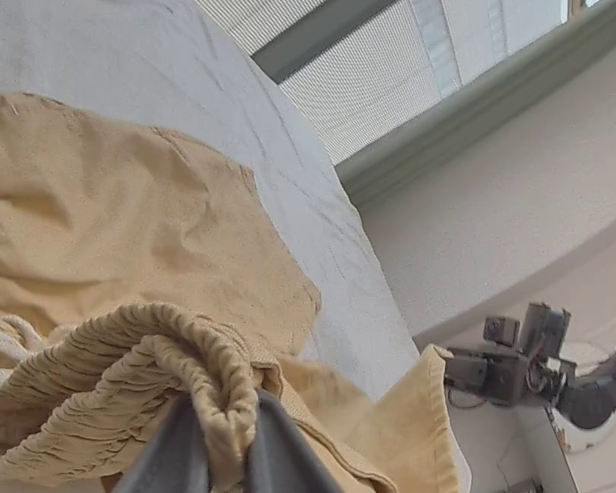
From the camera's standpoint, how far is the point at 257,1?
121.4cm

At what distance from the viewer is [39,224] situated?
0.18m

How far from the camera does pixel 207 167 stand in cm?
42.5

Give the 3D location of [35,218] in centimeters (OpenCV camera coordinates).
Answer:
(-14.3, -1.2, 17.4)

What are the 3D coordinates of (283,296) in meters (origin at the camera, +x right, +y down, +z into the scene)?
(-0.029, 0.060, 0.479)

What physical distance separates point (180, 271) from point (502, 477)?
3.04 m

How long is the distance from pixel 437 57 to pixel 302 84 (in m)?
0.68

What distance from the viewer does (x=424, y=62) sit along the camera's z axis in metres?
1.68

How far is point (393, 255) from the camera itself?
220.3 centimetres

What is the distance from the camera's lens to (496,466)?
8.144 ft

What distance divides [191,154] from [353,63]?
4.467 feet

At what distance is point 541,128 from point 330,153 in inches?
47.80

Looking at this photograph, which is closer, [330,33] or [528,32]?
[330,33]

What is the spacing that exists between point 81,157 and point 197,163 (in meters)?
0.17

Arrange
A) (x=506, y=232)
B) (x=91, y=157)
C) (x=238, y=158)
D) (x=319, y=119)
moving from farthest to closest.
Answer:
(x=506, y=232) → (x=319, y=119) → (x=238, y=158) → (x=91, y=157)

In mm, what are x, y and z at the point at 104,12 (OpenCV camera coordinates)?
(-246, -292, 388)

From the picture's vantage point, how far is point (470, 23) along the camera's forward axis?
159.1 cm

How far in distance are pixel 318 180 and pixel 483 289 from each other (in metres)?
1.35

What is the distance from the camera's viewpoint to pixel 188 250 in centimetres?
31.4

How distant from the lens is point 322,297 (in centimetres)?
61.3

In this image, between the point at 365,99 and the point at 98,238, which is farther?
the point at 365,99

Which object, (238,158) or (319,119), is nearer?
(238,158)

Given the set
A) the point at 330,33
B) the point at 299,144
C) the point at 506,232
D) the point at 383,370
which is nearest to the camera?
the point at 383,370
